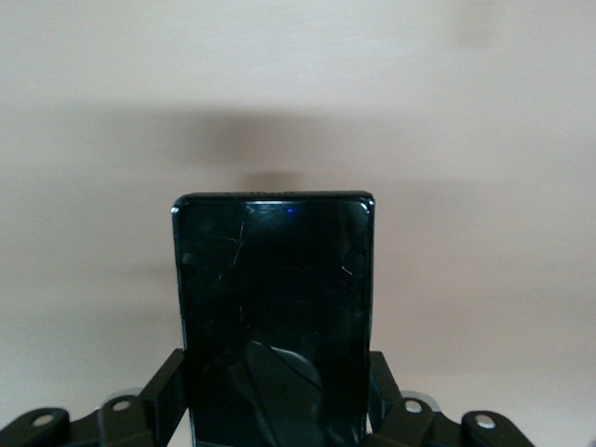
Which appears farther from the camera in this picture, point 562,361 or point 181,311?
point 562,361

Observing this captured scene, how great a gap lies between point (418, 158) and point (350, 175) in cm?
4.5

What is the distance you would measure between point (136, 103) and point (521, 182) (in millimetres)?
249

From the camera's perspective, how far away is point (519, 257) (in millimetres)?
264

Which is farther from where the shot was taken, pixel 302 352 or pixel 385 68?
pixel 385 68

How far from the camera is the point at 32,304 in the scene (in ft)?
0.81

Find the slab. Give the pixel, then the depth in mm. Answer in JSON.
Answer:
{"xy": [275, 308], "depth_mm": 133}

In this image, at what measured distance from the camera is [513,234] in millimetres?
257

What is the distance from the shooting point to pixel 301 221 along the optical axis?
0.13 meters

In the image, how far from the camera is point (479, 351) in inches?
11.66

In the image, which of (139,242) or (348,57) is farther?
(139,242)

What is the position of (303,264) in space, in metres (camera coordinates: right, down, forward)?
(0.001, 0.013, 0.130)

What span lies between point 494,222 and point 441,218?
3.9 cm

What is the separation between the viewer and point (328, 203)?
4.93 inches

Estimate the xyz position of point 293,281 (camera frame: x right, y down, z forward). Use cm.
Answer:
(-0.3, 2.0, 13.1)

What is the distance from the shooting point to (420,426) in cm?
10.0

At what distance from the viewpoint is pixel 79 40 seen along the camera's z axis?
19.1 cm
